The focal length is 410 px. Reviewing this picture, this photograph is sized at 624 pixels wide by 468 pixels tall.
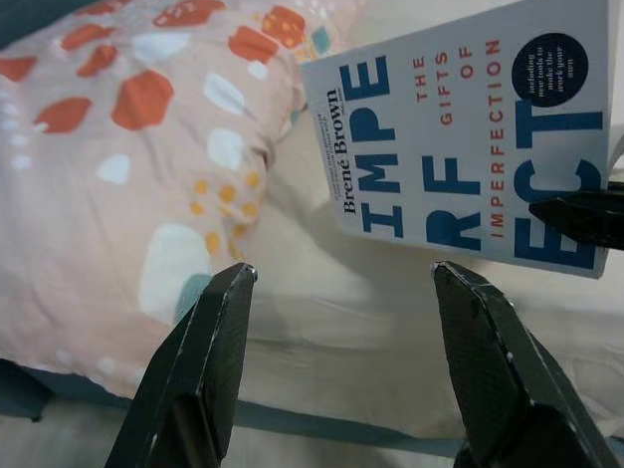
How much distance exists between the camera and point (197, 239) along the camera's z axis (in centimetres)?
30.5

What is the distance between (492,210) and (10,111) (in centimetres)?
37.8

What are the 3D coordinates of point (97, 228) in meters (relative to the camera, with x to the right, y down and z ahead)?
(-0.149, -0.004, 0.282)

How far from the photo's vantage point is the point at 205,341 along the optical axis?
7.7cm

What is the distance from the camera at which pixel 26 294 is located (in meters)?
0.275

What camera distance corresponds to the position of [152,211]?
0.297 m

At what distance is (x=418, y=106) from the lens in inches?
9.99

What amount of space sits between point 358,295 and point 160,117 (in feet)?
0.737

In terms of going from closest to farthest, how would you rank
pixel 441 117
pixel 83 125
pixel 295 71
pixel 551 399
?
1. pixel 551 399
2. pixel 441 117
3. pixel 83 125
4. pixel 295 71

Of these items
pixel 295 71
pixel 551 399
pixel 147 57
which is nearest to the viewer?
pixel 551 399

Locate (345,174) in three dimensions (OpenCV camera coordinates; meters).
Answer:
(0.027, -0.048, 0.327)

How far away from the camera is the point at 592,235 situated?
211mm

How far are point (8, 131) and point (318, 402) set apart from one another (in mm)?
397

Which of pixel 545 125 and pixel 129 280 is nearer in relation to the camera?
pixel 545 125

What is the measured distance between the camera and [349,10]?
60.2 centimetres

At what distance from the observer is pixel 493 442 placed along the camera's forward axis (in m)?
0.075

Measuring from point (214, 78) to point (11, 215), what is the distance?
202 millimetres

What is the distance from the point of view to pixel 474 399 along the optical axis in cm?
8.3

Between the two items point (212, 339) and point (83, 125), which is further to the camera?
point (83, 125)

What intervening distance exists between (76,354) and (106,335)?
30 millimetres

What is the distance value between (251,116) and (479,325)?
0.337 meters

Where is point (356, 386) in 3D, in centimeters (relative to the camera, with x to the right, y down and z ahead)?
(4.8, 16.4, 43.7)

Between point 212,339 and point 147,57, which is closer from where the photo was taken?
point 212,339
